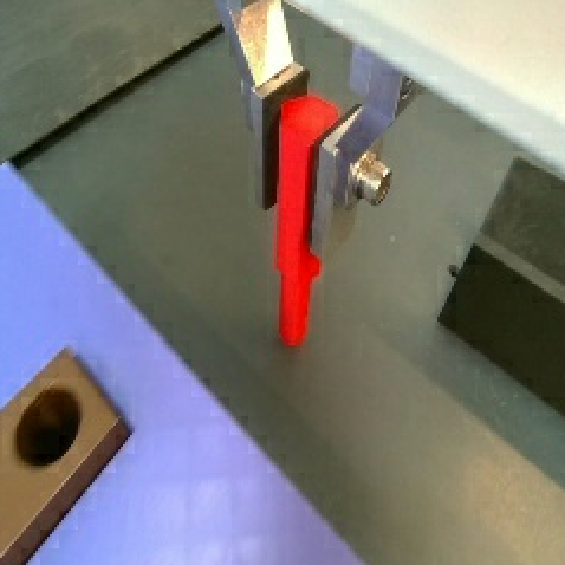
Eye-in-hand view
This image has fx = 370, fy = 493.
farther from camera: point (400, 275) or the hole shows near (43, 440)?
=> point (400, 275)
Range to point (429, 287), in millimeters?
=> ~217 millimeters
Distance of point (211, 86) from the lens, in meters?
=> ~0.311 meters
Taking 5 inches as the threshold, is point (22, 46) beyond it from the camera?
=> yes
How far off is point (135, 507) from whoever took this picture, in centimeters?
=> ~10.8 centimeters
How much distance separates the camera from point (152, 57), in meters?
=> ~0.311 meters
